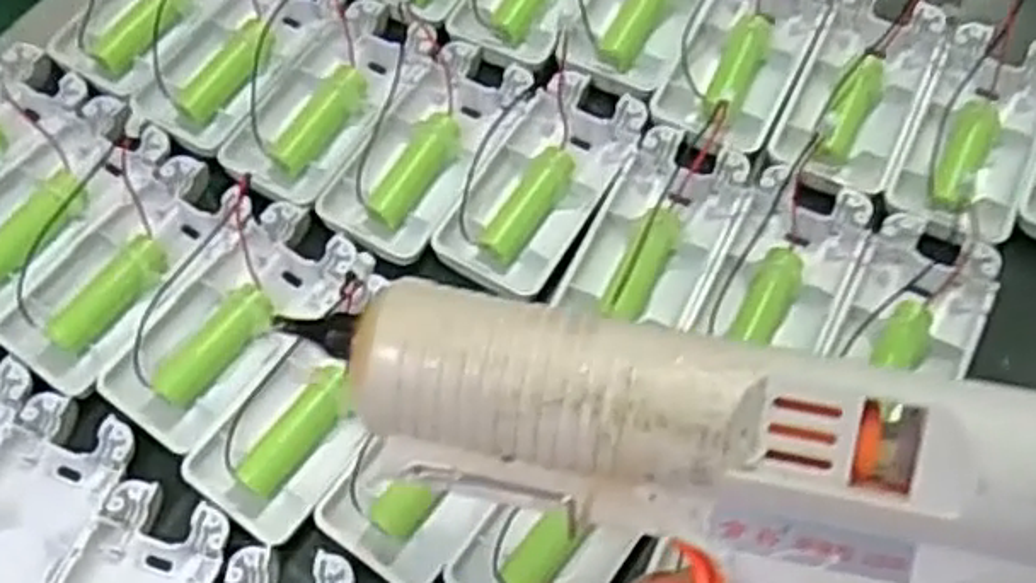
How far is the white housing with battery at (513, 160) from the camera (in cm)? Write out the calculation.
Opposite edges: (587, 78), (462, 275)
True size ~ 8.8 cm
Size in pixels = sqrt((587 - 462)**2 + (275 - 78)**2) = 233 px
Focal length ~ 1070 px
Distance = focal length * true size / size in pixels = 1070 * 8.8 / 233 = 40.4 cm
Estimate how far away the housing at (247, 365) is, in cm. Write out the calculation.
Opposite edges: (345, 237), (149, 435)
True size ~ 10.0 cm
Size in pixels = sqrt((345 - 149)**2 + (435 - 237)**2) = 279 px
Distance = focal length * true size / size in pixels = 1070 * 10.0 / 279 = 38.4 cm
